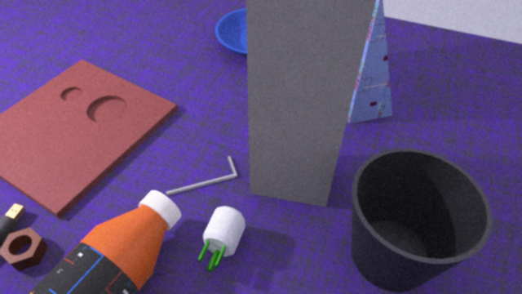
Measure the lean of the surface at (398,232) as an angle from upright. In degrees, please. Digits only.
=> 90
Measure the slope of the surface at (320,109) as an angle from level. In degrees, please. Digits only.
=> 90
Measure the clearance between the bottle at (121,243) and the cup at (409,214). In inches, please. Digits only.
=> 4.9
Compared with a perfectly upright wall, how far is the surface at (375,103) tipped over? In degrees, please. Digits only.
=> 0
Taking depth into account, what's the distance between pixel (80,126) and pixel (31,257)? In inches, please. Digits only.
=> 5.3
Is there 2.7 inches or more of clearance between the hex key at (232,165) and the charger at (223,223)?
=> No.
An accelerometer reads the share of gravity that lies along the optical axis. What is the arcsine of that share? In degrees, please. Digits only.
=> 49
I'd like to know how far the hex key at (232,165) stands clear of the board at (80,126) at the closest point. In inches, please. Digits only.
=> 2.2
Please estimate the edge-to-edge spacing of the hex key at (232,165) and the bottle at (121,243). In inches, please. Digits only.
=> 0.9
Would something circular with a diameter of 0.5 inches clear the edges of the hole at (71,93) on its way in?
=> Yes.
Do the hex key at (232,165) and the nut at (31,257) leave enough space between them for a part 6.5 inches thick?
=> No.
